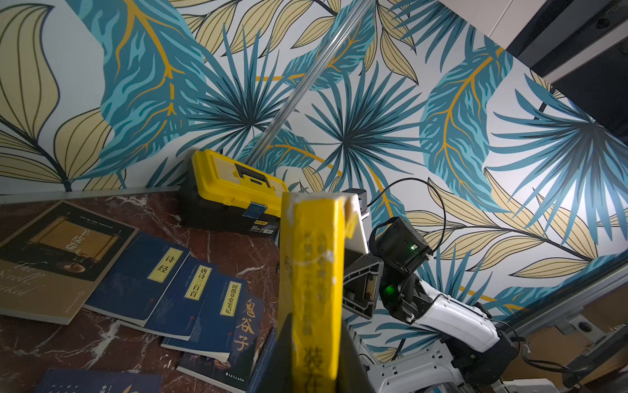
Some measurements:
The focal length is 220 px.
Estimate how far the point at 155,331 lies from the point at 216,107 in the physical scene. Roughly is fine.
54 cm

How far away from the viewer does the point at 216,107 sit? Roughly is fine.
65 cm

Pick the farther one: the point at 566,239 or the point at 155,331.
the point at 566,239

In this image, which is closer: the point at 362,45 or the point at 79,190?
the point at 79,190

Find which of the point at 55,225 and the point at 531,297 lies farther from the camera.
the point at 531,297

Based on this photo, what's the distance between the point at 79,190 and the point at 566,239? Roughly is fine.
127 cm

